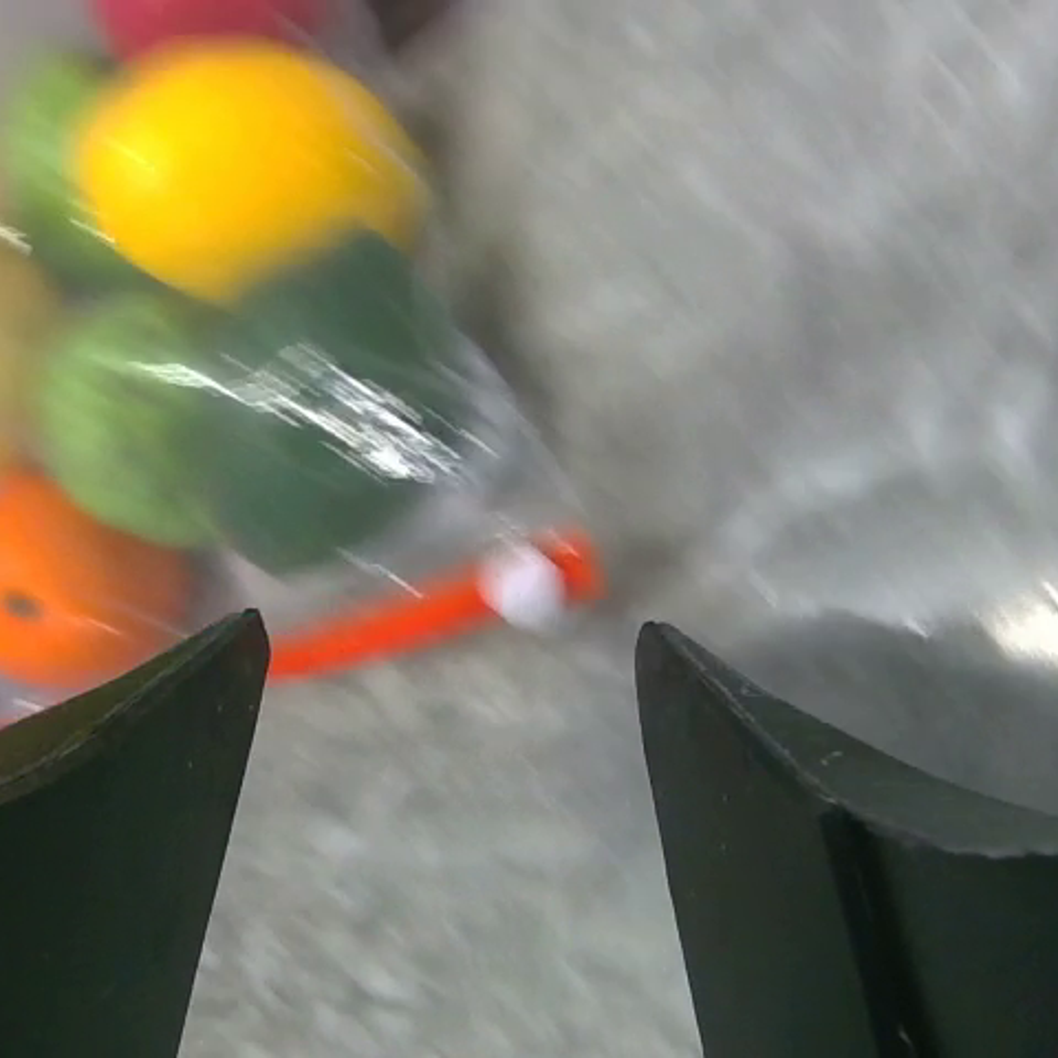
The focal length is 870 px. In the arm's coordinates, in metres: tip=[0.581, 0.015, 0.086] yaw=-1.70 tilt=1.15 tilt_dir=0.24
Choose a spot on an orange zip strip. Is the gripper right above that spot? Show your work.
Orange zip strip: at (408, 624)
Spot straight below the gripper: (536, 640)
Offset right in the image ≈ -0.036 m
Offset up in the image ≈ 0.003 m
Image right, in the arm's axes = (cos(yaw), sin(yaw)) = (cos(-1.70), sin(-1.70)) = (-0.129, -0.992)
Image up, in the arm's axes = (-sin(yaw), cos(yaw)) = (0.992, -0.129)
Move = offset right * image right + offset up * image up = -0.036 * (-0.129, -0.992) + 0.003 * (0.992, -0.129) = (0.008, 0.035) m
Goal = tip + move = (0.581, 0.015) + (0.008, 0.035) = (0.589, 0.050) m
Distance to move = sqrt(0.008^2 + 0.035^2) = 0.036 m
Lined up (within 0.02 m)? 0.036 >= 0.02, so no
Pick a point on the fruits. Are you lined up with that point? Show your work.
Fruits: at (239, 162)
Spot straight below the gripper: (536, 640)
Offset right in the image ≈ -0.067 m
Offset up in the image ≈ 0.113 m
Image right, in the arm's axes = (cos(yaw), sin(yaw)) = (cos(-1.70), sin(-1.70)) = (-0.129, -0.992)
Image up, in the arm's axes = (-sin(yaw), cos(yaw)) = (0.992, -0.129)
Move = offset right * image right + offset up * image up = -0.067 * (-0.129, -0.992) + 0.113 * (0.992, -0.129) = (0.121, 0.052) m
Goal = tip + move = (0.581, 0.015) + (0.121, 0.052) = (0.702, 0.067) m
Distance to move = sqrt(0.121^2 + 0.052^2) = 0.132 m
Lined up (within 0.02 m)? 0.132 >= 0.02, so no
